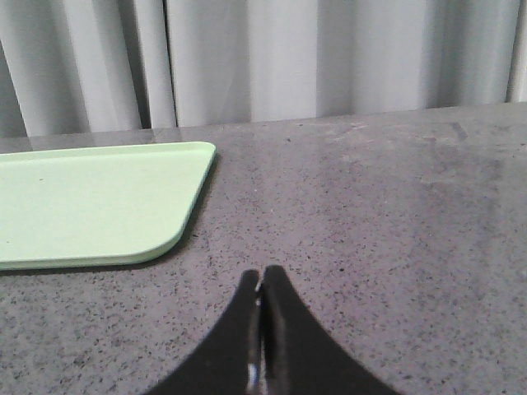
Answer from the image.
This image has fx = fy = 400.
Q1. Left or right: which way must the jaws travel to line up with the light green tray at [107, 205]? Format: JSON
A1. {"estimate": "left"}

Q2. How much reach is still needed along the approach axis to get level with the light green tray (cm)? Round it. Format: JSON
A2. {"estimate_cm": 27}

